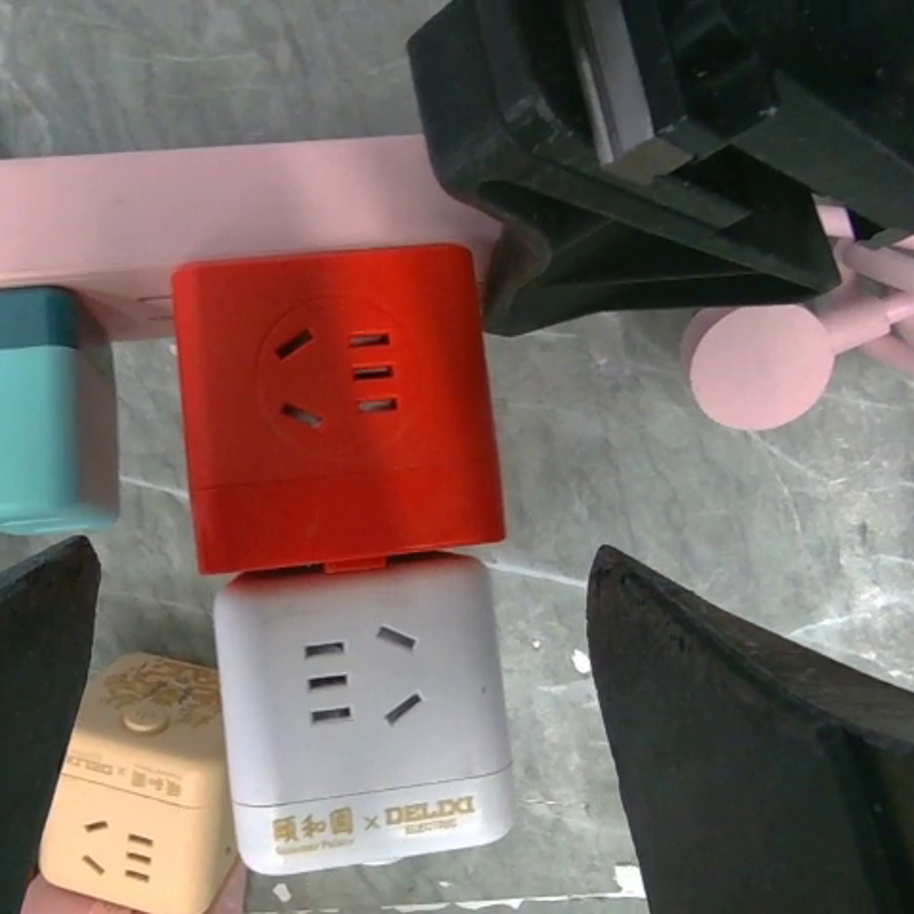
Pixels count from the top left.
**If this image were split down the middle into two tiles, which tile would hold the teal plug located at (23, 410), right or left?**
left

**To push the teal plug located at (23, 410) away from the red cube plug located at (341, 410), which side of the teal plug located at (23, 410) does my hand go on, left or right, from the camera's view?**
right

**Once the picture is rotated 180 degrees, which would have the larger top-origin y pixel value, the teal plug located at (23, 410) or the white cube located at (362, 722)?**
the teal plug

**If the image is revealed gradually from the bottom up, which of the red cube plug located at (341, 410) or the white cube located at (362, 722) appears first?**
the white cube

